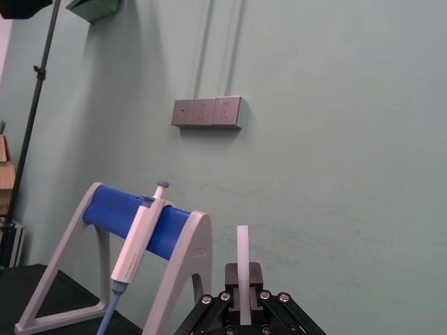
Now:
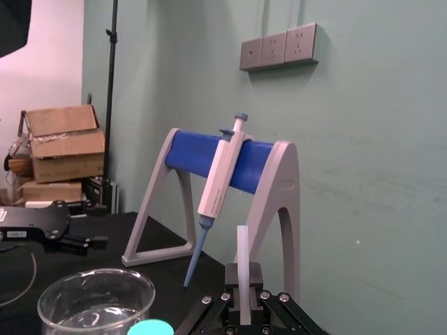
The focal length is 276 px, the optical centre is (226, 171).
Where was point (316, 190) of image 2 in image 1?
[235, 245]
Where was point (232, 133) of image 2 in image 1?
[153, 200]
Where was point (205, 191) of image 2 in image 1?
[121, 255]
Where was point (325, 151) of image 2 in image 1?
[244, 208]
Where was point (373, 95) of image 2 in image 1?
[284, 163]
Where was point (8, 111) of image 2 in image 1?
out of view
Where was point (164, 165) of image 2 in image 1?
[82, 220]
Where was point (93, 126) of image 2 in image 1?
[3, 159]
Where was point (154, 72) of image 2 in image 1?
[84, 112]
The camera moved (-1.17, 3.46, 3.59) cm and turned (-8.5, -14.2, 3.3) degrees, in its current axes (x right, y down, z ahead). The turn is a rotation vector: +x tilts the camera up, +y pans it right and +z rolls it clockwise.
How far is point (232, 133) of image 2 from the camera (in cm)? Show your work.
Match in image 1: (153, 200)
Lens distortion: small
With the camera's turn undone = (153, 200) rotated by (8.5, 14.2, -3.3) degrees = (224, 161)
Parallax in y = 161 - 133 = 28 px
Pixels from centre = 161 - 171 = -10 px
Depth = (focal length * move down - pixels from centre * move ahead) / parallax = (276 * 3.46 - (-10) * 3.59) / 28 = (954.96 - (-35.9)) / 28 = 990.86 / 28 = 35.4 cm
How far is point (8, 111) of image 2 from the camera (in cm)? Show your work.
Match in image 1: out of view, so can't triangulate
Depth ≈ 209.2 cm
